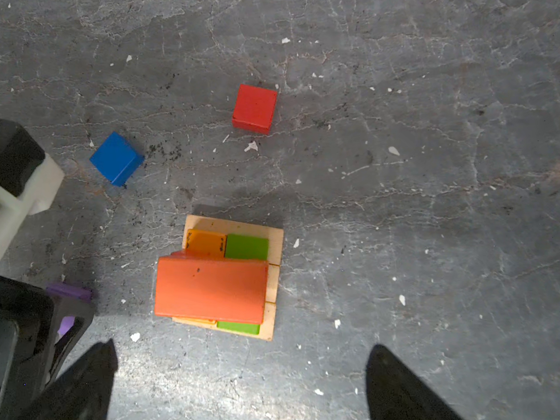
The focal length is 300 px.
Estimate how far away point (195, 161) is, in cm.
24.8
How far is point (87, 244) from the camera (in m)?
0.248
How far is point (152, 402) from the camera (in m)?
0.228
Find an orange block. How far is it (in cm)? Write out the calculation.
Location: (206, 289)
Edges: (156, 283), (265, 292)
Apparent span = sqrt((265 - 156)**2 + (292 - 283)**2) = 109 px
Actual span ~ 6.0 cm
Depth = focal length * actual span / apparent span = 300 * 6.0 / 109 = 16.5 cm
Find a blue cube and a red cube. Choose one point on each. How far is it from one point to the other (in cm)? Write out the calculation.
Blue cube: at (117, 161), depth ~ 23.9 cm
Red cube: at (256, 99), depth ~ 23.4 cm
Gap across the image ~ 11.9 cm
Depth gap = 23.9 - 23.4 = 0.5 cm
Distance = sqrt(gap across the image**2 + depth gap**2) = sqrt(11.9**2 + 0.5**2) = 11.9 cm
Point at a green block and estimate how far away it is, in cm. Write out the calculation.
Location: (251, 248)
Edges: (226, 245), (268, 250)
Apparent span = sqrt((268 - 226)**2 + (250 - 245)**2) = 42 px
Actual span ~ 2.9 cm
Depth = focal length * actual span / apparent span = 300 * 2.9 / 42 = 20.7 cm
